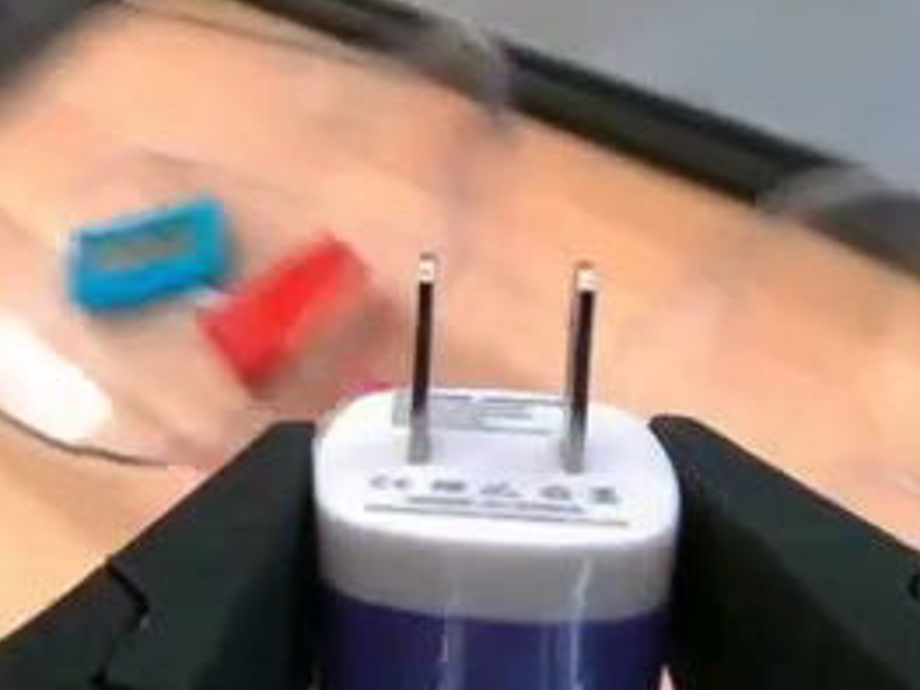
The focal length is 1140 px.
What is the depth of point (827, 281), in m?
0.382
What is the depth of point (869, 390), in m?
0.353
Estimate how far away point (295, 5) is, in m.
0.555
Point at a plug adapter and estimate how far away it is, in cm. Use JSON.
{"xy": [498, 495], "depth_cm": 9.0}
